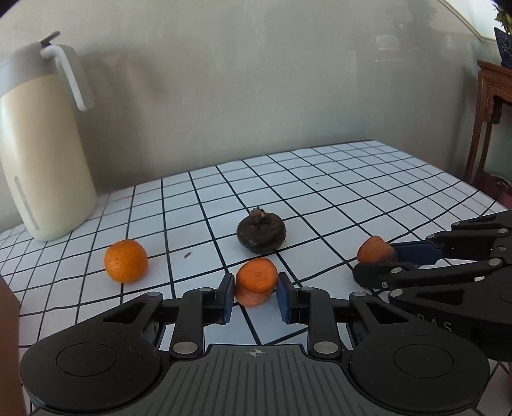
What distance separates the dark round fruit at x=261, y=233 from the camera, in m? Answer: Approximately 0.201 meters.
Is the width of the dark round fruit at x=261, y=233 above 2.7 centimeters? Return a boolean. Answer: True
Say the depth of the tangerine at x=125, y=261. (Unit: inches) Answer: Approximately 6.8 inches.
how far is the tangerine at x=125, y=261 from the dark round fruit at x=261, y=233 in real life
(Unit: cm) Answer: Approximately 11.6 centimeters.
